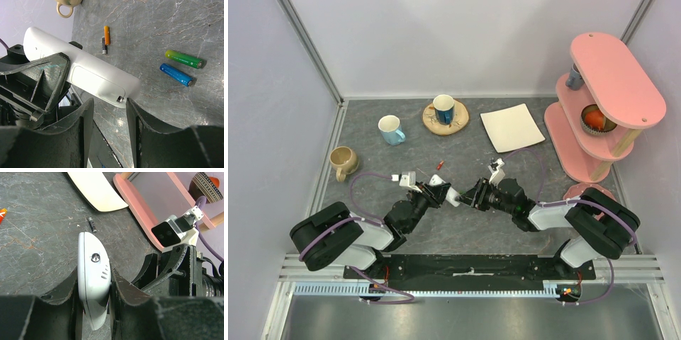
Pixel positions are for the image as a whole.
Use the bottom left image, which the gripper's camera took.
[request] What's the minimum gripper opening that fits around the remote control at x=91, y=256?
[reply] 20 mm.
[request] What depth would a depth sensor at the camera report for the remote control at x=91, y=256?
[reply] 89 mm.
